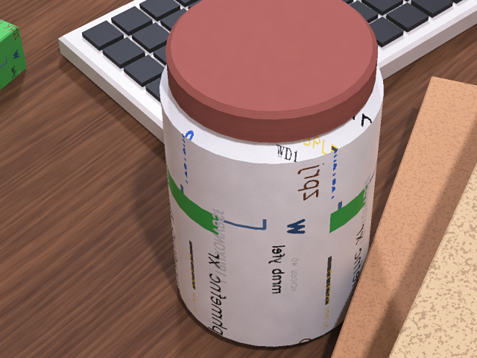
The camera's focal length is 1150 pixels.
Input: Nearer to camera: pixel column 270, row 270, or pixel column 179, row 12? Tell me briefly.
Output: Going with pixel column 270, row 270.
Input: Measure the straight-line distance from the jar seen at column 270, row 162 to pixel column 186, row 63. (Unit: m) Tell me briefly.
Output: roughly 0.047 m
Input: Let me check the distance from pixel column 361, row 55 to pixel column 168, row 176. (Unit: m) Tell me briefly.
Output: Around 0.092 m.
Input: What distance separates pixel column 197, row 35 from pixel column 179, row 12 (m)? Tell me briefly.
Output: Just about 0.205 m.
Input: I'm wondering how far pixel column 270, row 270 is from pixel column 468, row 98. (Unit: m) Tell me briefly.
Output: Best guess: 0.154 m.
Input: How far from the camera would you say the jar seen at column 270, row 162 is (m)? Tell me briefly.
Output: Estimated at 0.402 m.
